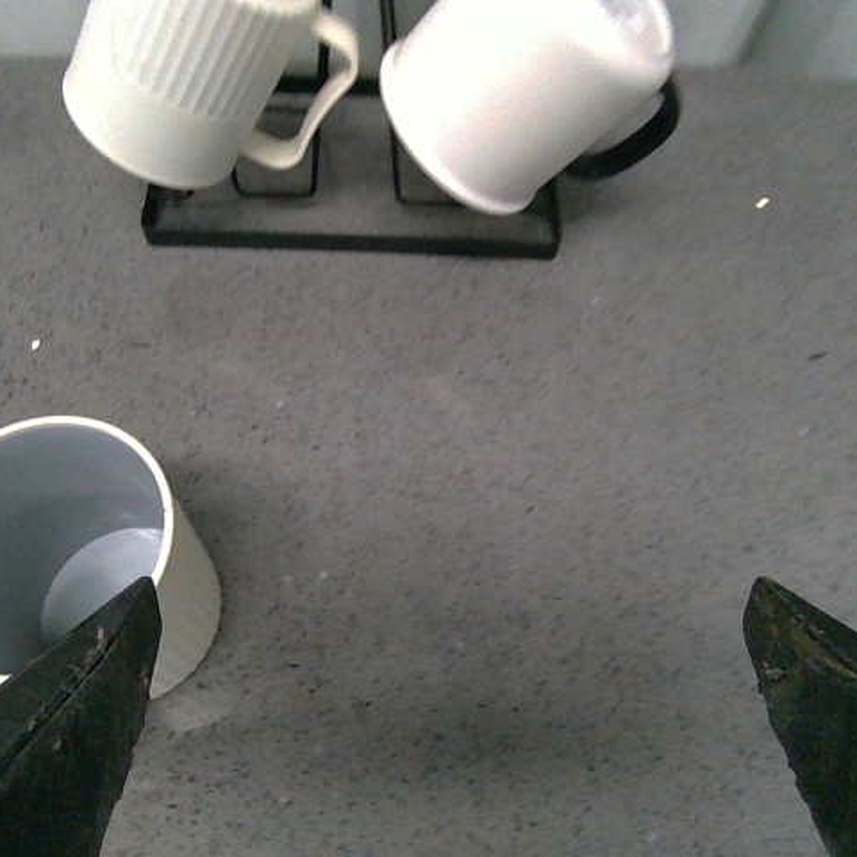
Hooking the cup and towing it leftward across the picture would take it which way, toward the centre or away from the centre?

away from the centre

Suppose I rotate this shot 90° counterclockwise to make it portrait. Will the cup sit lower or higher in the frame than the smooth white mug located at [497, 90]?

lower

